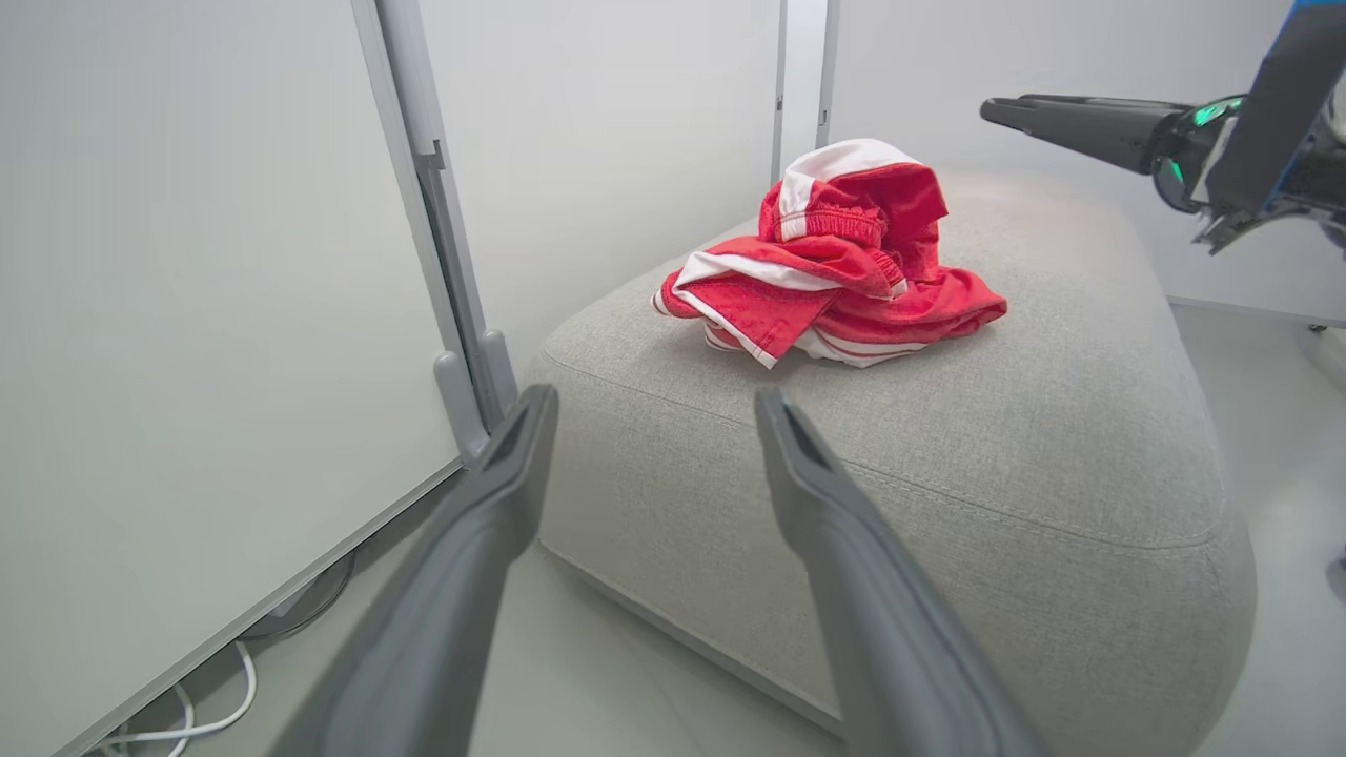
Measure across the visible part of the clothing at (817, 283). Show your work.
True size ≈ 20.6 cm
Endpoints: (708, 344), (947, 211)
Size in pixels = √((947 − 708)² + (344 − 211)²) = 274 px
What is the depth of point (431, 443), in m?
0.717
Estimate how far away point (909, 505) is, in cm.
30.8
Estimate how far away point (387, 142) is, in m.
0.571
